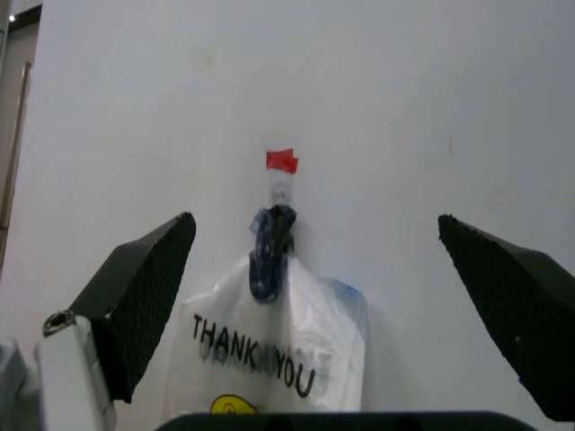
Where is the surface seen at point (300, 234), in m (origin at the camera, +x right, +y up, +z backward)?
(0.024, -0.020, -0.471)

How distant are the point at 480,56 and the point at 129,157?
25.99 inches

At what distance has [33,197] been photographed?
2.428 ft

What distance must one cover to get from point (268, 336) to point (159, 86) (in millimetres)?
469

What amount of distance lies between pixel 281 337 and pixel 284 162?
216mm

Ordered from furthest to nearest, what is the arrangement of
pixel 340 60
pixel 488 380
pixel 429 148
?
pixel 340 60 > pixel 429 148 > pixel 488 380

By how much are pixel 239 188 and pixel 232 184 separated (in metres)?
0.016

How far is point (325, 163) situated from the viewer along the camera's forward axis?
1.552ft

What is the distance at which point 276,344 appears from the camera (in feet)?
1.398

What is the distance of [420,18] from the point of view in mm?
450

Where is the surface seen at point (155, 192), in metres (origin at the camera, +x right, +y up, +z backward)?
(-0.265, 0.039, -0.592)

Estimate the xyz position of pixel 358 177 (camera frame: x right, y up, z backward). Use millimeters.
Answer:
(112, 47, -452)

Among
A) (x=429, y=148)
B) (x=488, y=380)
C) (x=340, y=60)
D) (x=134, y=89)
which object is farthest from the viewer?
(x=134, y=89)

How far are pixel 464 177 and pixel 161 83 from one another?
0.592m

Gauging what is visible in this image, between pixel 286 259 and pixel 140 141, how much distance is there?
1.309 feet

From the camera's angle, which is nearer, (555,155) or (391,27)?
(555,155)

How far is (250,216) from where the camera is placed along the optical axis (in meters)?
0.508

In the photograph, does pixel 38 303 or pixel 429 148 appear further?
pixel 38 303

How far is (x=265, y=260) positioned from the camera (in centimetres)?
45.0

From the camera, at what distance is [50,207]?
0.706m

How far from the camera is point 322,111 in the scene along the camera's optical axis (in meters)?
0.487

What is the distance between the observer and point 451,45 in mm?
429
